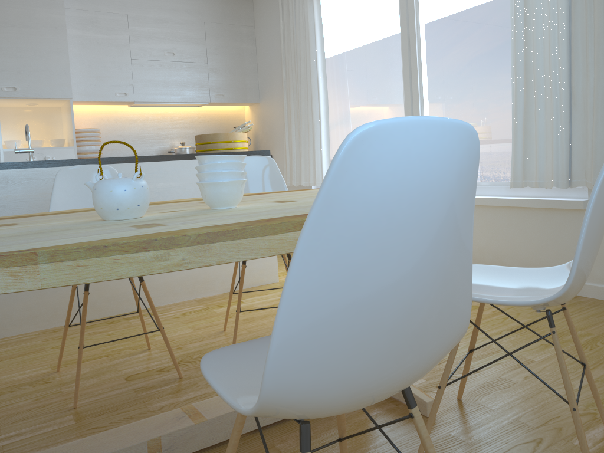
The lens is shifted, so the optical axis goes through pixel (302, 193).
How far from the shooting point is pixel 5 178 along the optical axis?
9.29 feet

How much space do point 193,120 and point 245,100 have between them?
64 cm

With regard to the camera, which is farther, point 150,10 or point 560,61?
point 150,10

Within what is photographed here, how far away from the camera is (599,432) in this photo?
5.04ft

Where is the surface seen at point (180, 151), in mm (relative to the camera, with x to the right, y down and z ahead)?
(-1294, -443, 5545)

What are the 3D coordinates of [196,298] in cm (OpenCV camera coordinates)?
(-70, 69, 343)

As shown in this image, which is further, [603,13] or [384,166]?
[603,13]

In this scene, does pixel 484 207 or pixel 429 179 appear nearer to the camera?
pixel 429 179

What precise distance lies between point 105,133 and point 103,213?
4361 millimetres

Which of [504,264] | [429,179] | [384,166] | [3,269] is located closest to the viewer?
[384,166]

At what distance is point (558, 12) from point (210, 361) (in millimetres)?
2718

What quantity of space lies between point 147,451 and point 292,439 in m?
0.43

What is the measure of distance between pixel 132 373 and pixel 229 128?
13.8 ft

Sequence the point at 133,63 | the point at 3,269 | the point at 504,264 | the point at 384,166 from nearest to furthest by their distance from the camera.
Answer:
the point at 384,166 < the point at 3,269 < the point at 504,264 < the point at 133,63

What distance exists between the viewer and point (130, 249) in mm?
941

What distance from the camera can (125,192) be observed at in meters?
1.34

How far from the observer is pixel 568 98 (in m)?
2.81

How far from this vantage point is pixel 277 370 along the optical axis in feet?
2.35

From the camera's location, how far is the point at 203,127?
19.6ft

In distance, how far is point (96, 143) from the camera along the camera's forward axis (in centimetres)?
509

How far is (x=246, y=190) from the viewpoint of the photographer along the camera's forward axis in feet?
9.00

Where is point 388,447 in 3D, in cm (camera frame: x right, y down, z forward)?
(25, 74, 153)

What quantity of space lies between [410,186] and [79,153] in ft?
16.1
